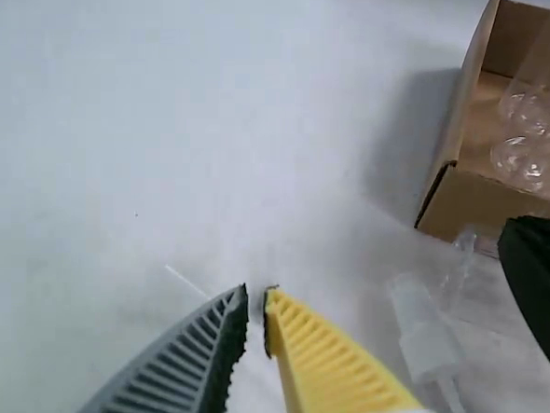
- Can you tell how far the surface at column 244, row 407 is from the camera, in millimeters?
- Depth: 180 millimeters.
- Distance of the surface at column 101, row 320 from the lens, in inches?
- The camera is 7.9 inches from the surface at column 101, row 320.
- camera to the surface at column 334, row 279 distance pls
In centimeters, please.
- Roughly 21.4 centimeters from the viewpoint.
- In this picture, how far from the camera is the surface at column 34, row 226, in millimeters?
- Roughly 231 millimeters from the viewpoint.
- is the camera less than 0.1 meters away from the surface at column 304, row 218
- Nope
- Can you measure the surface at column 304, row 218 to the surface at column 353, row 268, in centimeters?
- approx 4.0 centimeters
